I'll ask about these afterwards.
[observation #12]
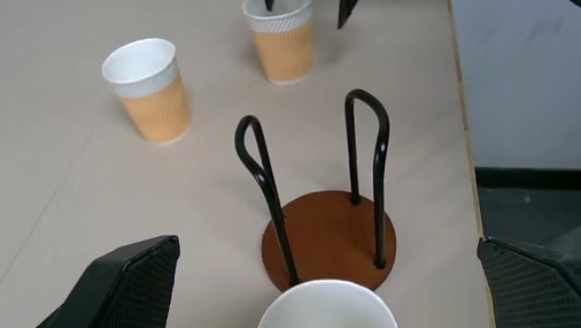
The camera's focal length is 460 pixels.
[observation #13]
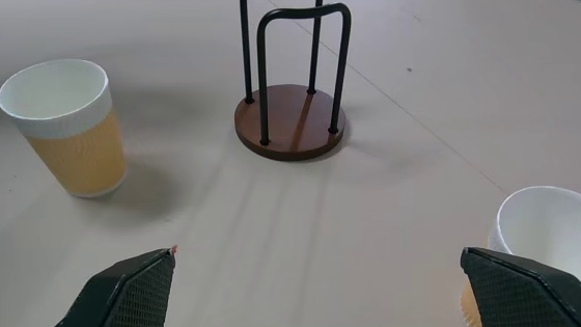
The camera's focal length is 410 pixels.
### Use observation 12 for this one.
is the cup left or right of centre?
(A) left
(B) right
(A)

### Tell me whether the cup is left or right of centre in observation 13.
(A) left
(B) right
(A)

